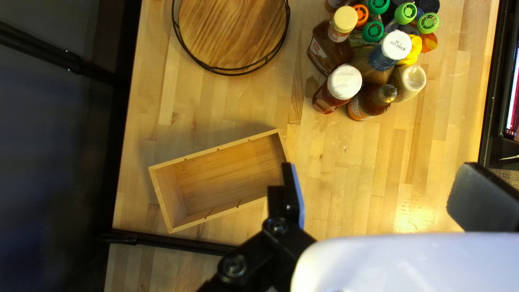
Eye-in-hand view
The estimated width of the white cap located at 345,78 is 5.9cm.
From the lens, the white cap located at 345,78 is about 46.5cm away.
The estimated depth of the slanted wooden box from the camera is 61.4cm.
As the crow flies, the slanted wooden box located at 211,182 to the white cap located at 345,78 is 34.0cm.
